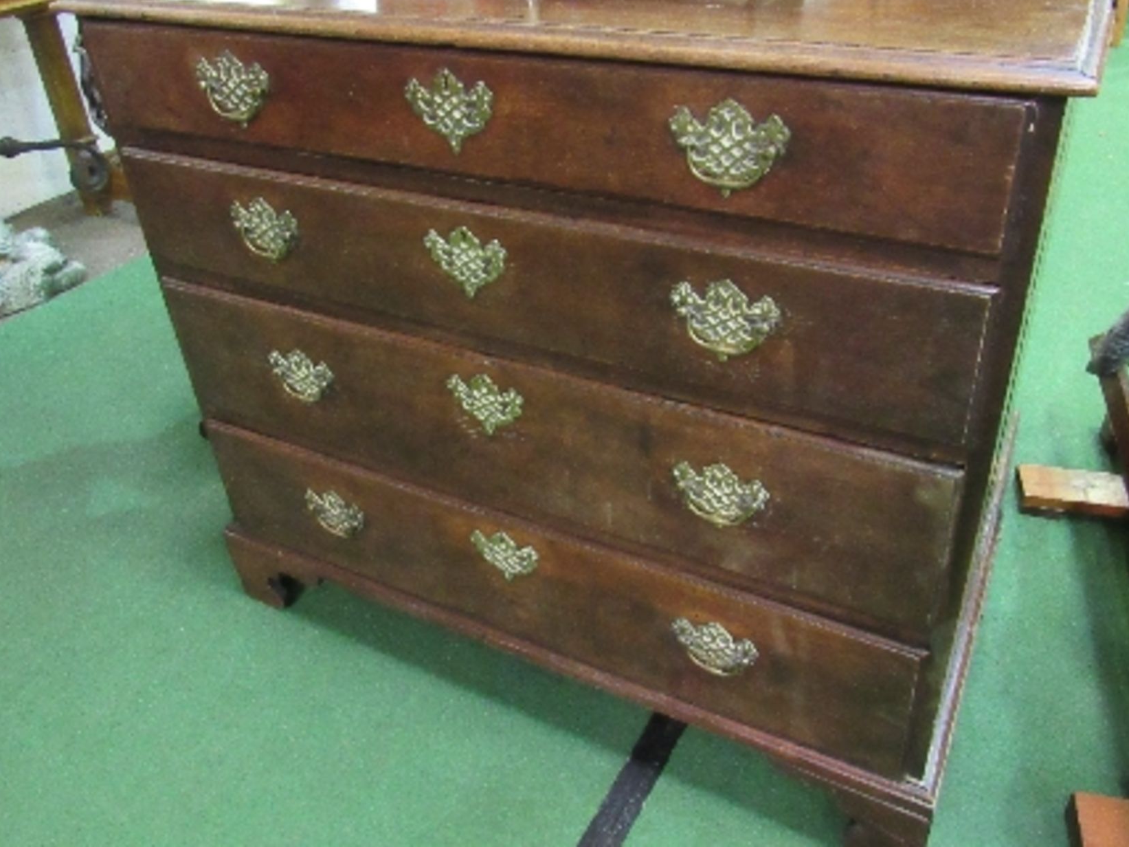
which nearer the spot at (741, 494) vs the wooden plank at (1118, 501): The spot at (741, 494).
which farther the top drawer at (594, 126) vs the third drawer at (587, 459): The third drawer.
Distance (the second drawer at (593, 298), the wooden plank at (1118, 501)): 1.0m.
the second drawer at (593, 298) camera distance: 1.3m.
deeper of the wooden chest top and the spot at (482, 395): The spot at (482, 395).
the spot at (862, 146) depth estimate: 1.1m.
